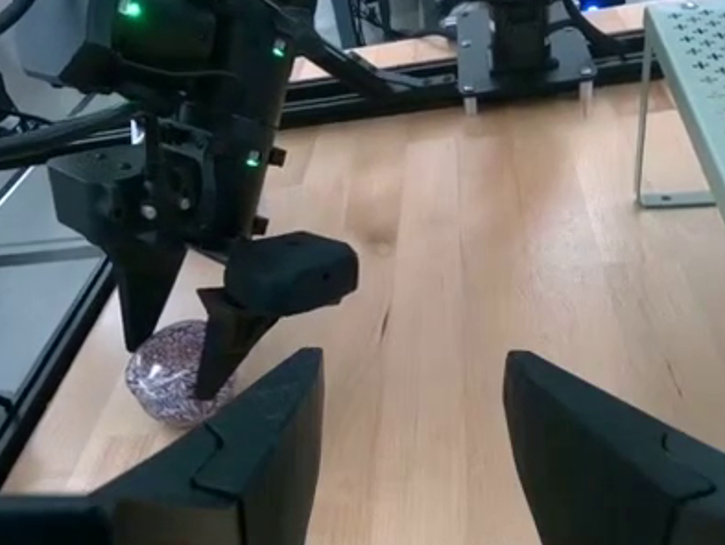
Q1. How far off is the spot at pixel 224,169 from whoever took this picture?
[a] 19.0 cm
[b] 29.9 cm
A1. b

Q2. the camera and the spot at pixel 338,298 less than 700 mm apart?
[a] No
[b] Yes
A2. b

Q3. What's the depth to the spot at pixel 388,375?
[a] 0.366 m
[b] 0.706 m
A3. a

